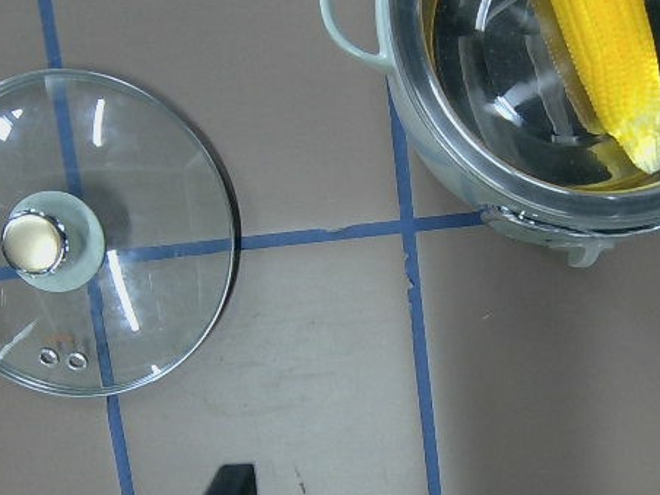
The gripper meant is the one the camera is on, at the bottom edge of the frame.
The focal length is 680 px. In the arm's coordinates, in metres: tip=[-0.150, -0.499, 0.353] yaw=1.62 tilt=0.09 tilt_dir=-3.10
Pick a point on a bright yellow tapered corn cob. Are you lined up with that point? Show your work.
Bright yellow tapered corn cob: at (599, 8)
Where the gripper would land: (439, 313)
Offset right in the picture ≈ 0.092 m
Offset up in the picture ≈ 0.185 m
Picture right, in the arm's axes = (cos(yaw), sin(yaw)) = (cos(1.62), sin(1.62)) = (-0.049, 0.999)
Picture up, in the arm's axes = (-sin(yaw), cos(yaw)) = (-0.999, -0.049)
Move = offset right × picture right + offset up × picture up = 0.092 × (-0.049, 0.999) + 0.185 × (-0.999, -0.049) = (-0.189, 0.083) m
Target = tip + move = (-0.150, -0.499) + (-0.189, 0.083) = (-0.339, -0.416) m
Distance to move = √((-0.189)² + 0.083²) = 0.206 m
Lined up (within 0.02 m)? 0.206 ≥ 0.02, so no
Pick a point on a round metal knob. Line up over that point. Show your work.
Round metal knob: at (35, 246)
Where the gripper would land: (439, 313)
Offset right in the picture ≈ -0.261 m
Offset up in the picture ≈ 0.056 m
Picture right, in the arm's axes = (cos(yaw), sin(yaw)) = (cos(1.62), sin(1.62)) = (-0.049, 0.999)
Picture up, in the arm's axes = (-sin(yaw), cos(yaw)) = (-0.999, -0.049)
Move = offset right × picture right + offset up × picture up = -0.261 × (-0.049, 0.999) + 0.056 × (-0.999, -0.049) = (-0.043, -0.263) m
Target = tip + move = (-0.150, -0.499) + (-0.043, -0.263) = (-0.193, -0.762) m
Distance to move = √((-0.043)² + (-0.263)²) = 0.266 m
Lined up already (within 0.02 m)? 0.266 ≥ 0.02, so no
